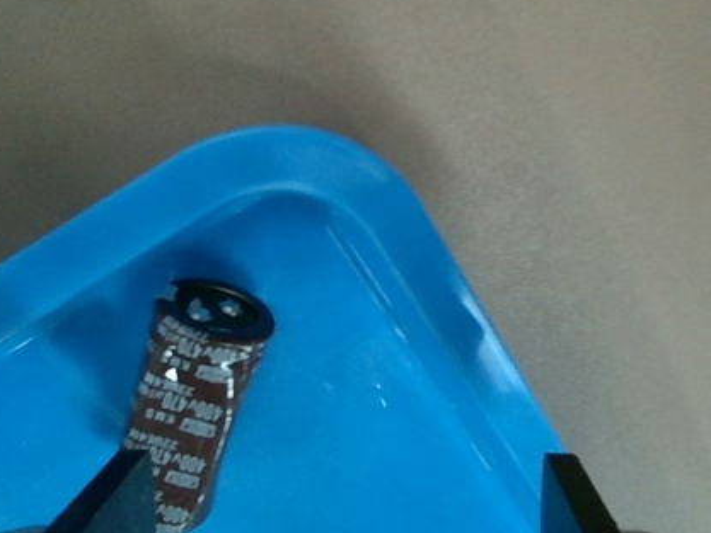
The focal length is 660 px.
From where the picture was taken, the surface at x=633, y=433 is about 0.220 m away.
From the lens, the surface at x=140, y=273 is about 0.174 m away.
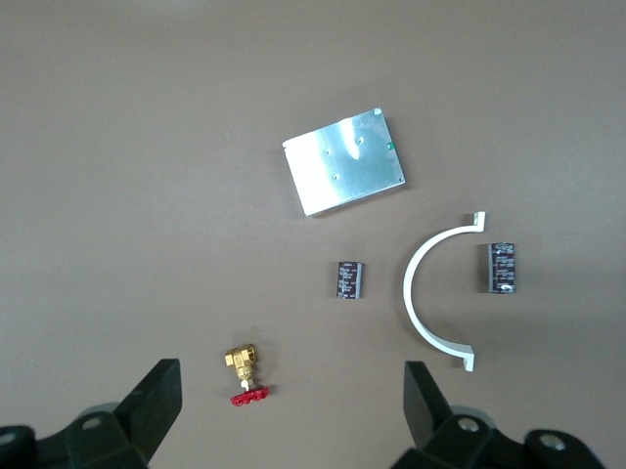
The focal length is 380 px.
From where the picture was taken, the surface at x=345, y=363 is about 0.515 m away.
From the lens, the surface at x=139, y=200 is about 0.551 m away.
